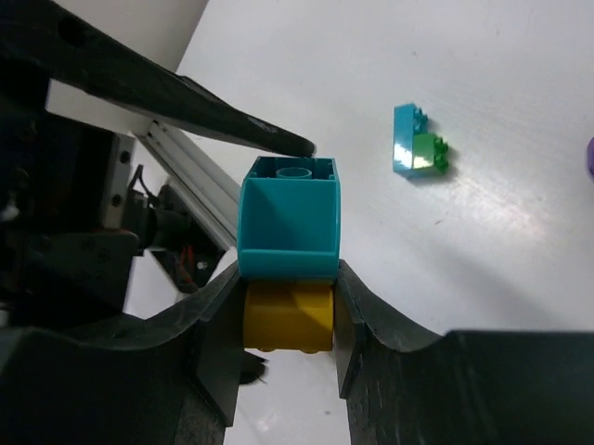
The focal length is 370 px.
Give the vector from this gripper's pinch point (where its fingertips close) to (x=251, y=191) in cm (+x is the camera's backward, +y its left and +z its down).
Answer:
(3.5, 1.1, -2.8)

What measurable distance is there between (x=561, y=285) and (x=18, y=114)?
13.28 inches

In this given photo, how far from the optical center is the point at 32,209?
0.446ft

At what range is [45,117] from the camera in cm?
13.0

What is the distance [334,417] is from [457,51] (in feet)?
1.247

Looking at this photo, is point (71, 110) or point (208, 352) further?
point (71, 110)

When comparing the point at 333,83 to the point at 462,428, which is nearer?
the point at 462,428

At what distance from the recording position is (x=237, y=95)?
0.540 m

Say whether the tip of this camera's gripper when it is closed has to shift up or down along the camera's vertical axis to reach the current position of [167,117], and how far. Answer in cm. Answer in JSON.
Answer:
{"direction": "up", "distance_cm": 5.3}

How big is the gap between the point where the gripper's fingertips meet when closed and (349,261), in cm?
24.4

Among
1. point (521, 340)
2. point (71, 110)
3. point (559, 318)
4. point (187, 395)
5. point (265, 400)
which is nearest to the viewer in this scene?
point (521, 340)

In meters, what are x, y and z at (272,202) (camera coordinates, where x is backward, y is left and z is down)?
(-0.114, 0.010, -0.005)

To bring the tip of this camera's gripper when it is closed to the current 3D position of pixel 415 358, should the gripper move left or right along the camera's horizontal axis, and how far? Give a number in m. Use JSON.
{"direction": "right", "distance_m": 0.019}

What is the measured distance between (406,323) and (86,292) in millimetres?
136

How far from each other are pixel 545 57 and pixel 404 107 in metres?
0.118

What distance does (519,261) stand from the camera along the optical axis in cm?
29.1

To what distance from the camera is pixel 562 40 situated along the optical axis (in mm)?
294

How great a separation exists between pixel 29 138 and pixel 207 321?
3.89 inches

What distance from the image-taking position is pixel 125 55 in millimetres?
110

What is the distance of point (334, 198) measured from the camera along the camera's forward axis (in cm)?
11.4

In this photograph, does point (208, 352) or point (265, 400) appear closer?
point (208, 352)

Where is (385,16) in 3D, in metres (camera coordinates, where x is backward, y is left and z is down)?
(-0.402, -0.089, -0.227)

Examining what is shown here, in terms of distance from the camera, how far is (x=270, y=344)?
0.396ft

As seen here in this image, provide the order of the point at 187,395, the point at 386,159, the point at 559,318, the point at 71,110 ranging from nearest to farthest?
the point at 187,395, the point at 559,318, the point at 386,159, the point at 71,110

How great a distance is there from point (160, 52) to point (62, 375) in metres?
0.747

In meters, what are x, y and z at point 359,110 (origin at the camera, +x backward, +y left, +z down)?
(-0.405, -0.061, -0.122)

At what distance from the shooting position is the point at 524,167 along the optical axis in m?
0.298
